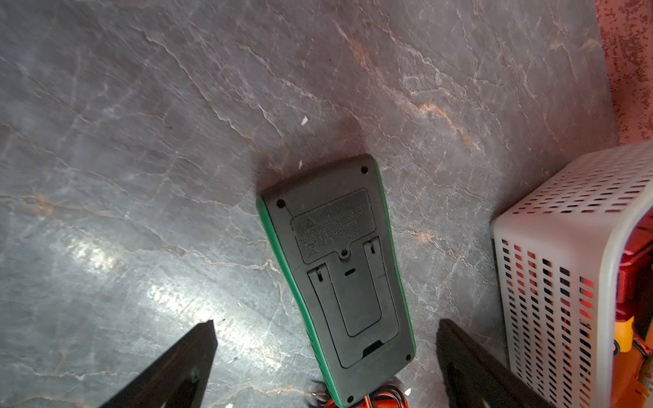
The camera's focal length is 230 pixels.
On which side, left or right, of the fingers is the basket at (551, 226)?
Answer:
Right
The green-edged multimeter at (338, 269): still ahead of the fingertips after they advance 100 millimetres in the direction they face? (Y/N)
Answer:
N
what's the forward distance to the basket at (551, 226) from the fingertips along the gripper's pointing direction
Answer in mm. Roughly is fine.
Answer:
109 millimetres
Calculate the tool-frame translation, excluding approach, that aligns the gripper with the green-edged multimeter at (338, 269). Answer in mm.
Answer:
10 millimetres to the right and 21 millimetres down
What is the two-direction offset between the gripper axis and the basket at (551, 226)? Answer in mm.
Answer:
201 millimetres to the right and 21 millimetres down
